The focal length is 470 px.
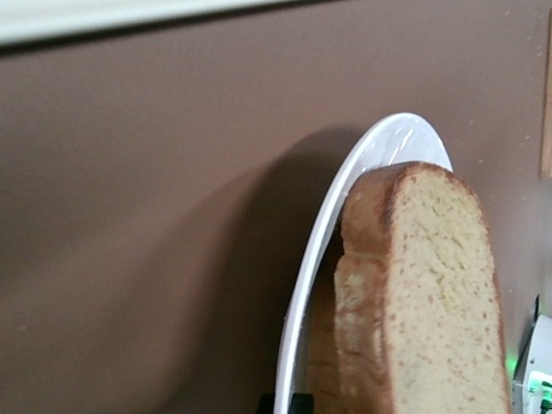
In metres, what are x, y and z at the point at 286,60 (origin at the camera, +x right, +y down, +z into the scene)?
(0.005, -0.056, 0.184)

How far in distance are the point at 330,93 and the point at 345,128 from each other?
2.0 centimetres

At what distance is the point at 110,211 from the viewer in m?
0.130

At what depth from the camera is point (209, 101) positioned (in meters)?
0.155

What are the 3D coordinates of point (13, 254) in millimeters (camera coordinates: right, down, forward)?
(-60, 11, 112)

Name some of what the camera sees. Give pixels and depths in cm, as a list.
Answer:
- bread (431, 325): 15.7 cm

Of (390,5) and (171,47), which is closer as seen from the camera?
(171,47)

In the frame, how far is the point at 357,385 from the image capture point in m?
0.138

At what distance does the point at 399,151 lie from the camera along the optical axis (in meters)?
0.203

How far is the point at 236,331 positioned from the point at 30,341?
7.2cm

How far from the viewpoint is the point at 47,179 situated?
0.383 feet

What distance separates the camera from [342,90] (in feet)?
0.711

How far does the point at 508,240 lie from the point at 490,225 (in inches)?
3.94

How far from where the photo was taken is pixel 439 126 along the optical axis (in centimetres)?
31.8

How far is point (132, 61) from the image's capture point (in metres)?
0.133

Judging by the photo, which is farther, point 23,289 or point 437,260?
point 437,260

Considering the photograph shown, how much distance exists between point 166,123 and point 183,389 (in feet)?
0.281
